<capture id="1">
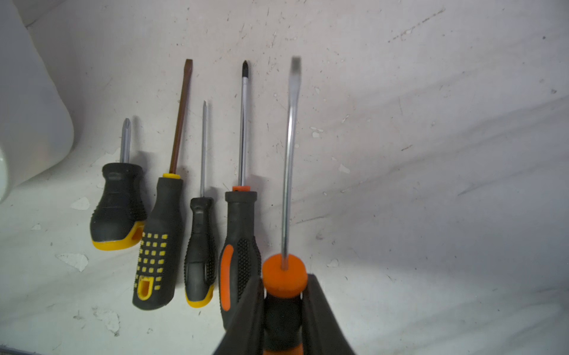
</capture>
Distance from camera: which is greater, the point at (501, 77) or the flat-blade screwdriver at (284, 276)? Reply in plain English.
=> I'd go with the point at (501, 77).
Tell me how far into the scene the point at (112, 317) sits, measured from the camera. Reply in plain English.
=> The point at (112, 317) sits about 0.171 m away.
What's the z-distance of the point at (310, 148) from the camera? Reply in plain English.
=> 0.169 m from the camera.
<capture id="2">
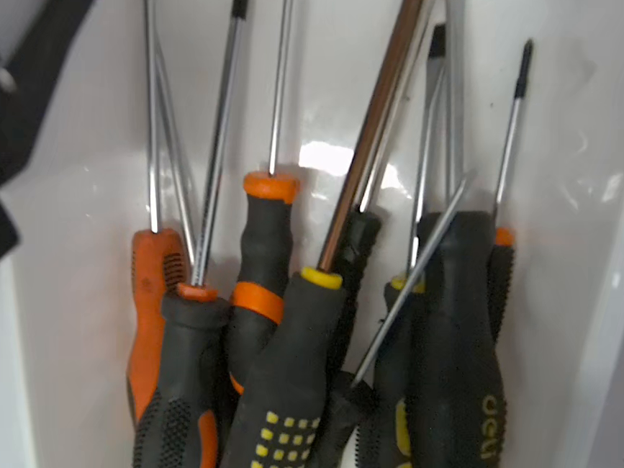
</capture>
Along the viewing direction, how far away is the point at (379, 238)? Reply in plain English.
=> The camera is 0.174 m from the point at (379, 238).
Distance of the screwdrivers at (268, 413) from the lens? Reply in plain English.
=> Roughly 0.154 m from the viewpoint.
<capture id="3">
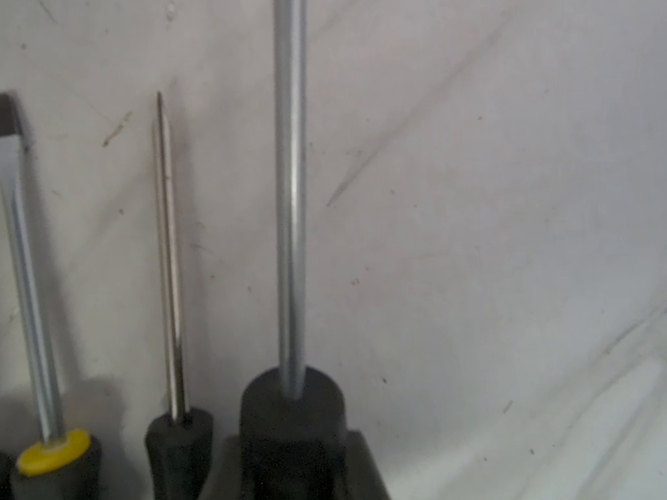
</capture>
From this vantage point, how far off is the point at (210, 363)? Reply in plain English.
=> I'd say 0.109 m.
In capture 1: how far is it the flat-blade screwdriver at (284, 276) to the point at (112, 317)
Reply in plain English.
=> Close to 0.187 m.
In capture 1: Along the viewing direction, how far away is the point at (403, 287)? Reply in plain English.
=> The camera is 0.159 m from the point at (403, 287).
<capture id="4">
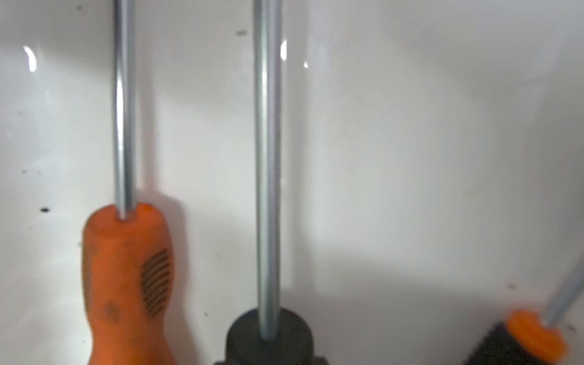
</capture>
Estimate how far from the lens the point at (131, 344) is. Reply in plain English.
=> It's about 0.090 m away.
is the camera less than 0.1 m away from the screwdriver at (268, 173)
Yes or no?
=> yes
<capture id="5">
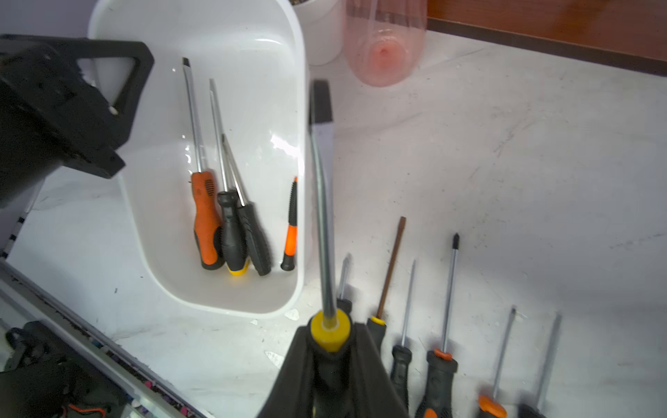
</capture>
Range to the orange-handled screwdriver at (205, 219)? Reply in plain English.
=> The camera is 0.244 m from the orange-handled screwdriver at (205, 219).
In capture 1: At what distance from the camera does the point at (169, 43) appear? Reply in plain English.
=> Its depth is about 0.181 m.
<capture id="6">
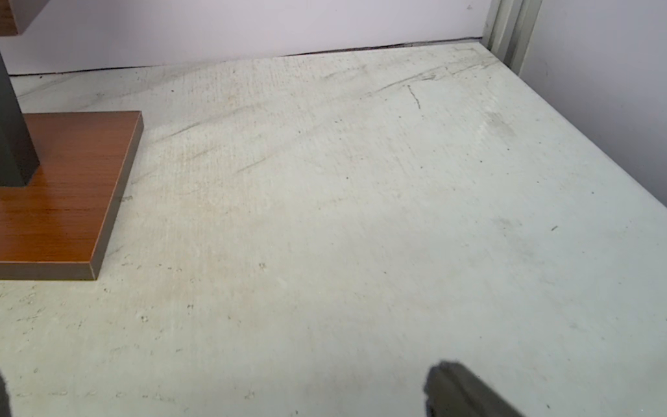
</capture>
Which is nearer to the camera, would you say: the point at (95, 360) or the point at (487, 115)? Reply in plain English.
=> Pretty sure it's the point at (95, 360).
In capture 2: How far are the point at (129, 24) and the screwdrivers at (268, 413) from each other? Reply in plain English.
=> Looks like 0.130 m.
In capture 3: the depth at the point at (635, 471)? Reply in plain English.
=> Somewhere near 0.144 m.
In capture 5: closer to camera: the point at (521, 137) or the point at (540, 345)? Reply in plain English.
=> The point at (540, 345) is the nearer one.
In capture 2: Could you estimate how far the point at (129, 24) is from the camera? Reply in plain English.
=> About 0.162 m from the camera.
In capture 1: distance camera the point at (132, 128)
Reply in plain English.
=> The camera is 0.179 m from the point at (132, 128).
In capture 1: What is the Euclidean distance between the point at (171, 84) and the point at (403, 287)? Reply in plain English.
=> Somewhere around 0.254 m.
